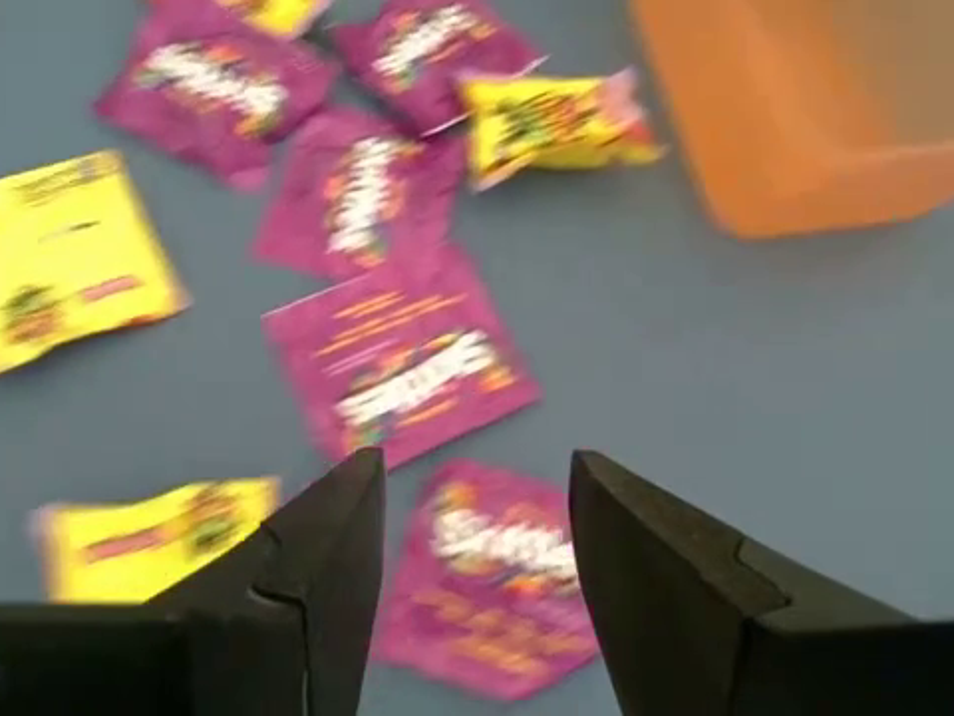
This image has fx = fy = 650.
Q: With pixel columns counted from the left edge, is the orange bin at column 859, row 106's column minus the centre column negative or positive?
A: Positive.
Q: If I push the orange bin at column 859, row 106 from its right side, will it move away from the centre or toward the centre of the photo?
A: Toward the centre.
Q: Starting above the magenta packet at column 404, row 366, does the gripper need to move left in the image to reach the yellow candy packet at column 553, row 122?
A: No.
